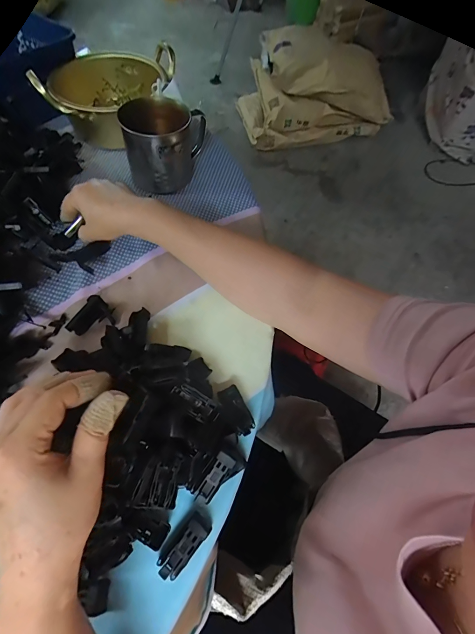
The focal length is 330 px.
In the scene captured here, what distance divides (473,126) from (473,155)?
199 millimetres

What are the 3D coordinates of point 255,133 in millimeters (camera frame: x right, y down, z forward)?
(105, -1070, 1913)

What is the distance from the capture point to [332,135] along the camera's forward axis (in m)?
1.970

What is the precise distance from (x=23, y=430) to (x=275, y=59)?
2021 millimetres

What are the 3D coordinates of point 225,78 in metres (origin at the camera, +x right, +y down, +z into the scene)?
(-0.091, -1.744, 2.396)

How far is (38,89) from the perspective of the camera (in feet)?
1.495

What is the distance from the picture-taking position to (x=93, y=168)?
1.662ft

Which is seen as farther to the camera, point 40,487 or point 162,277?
point 162,277

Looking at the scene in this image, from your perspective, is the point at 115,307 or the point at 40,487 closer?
the point at 40,487

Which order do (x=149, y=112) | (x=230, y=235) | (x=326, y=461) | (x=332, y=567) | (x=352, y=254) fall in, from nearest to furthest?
(x=332, y=567)
(x=230, y=235)
(x=149, y=112)
(x=326, y=461)
(x=352, y=254)

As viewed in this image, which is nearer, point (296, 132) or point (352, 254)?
point (352, 254)

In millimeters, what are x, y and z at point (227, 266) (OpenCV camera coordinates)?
(-10, -55, 353)

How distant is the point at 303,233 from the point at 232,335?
4.322 ft

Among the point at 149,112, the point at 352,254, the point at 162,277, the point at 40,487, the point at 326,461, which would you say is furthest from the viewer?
the point at 352,254

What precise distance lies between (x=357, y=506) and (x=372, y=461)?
0.042 meters

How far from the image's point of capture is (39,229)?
0.405 m

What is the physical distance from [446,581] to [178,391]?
0.219 metres

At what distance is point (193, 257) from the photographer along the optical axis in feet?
1.189

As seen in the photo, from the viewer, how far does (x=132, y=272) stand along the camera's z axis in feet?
1.328

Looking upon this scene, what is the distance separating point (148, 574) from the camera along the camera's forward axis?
262 mm

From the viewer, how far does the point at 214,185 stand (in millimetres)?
491

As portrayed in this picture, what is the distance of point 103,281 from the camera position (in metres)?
0.398

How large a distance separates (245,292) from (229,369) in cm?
8.5
